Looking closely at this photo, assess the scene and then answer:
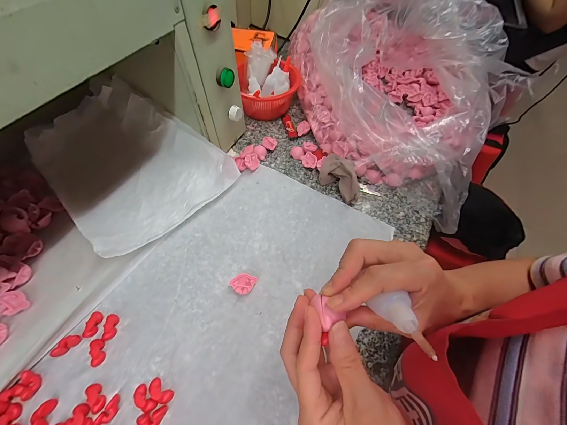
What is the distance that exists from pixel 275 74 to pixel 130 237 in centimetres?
41.4

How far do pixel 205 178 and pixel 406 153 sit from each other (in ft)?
1.131

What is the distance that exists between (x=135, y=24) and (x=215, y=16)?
11.6 centimetres

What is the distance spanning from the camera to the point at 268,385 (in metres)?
0.313

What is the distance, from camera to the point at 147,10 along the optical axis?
0.861 ft

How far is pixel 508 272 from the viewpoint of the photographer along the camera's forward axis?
1.010 feet

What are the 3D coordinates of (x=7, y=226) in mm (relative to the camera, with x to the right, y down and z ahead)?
(-390, 21, 363)

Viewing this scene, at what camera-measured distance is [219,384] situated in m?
0.311

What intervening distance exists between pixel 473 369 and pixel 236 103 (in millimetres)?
485

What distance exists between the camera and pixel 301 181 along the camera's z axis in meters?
0.484

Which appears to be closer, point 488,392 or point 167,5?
point 488,392

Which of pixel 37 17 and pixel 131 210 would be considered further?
pixel 131 210

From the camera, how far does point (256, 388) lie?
0.310m

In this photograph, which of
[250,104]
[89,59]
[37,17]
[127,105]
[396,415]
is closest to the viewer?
[396,415]

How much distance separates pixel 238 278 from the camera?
369mm

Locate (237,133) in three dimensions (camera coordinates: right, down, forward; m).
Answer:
(-0.093, -0.158, 0.513)

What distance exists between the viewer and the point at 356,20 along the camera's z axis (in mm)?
564

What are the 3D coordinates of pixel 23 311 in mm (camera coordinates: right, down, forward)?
(-326, 125, 322)

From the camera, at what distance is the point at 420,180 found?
48.4 cm

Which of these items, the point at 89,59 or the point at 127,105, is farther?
the point at 127,105

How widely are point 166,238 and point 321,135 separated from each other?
34.5cm

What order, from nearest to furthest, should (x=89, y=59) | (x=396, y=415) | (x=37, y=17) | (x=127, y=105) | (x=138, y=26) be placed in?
(x=396, y=415) → (x=37, y=17) → (x=89, y=59) → (x=138, y=26) → (x=127, y=105)

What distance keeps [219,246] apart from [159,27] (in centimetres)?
29.0
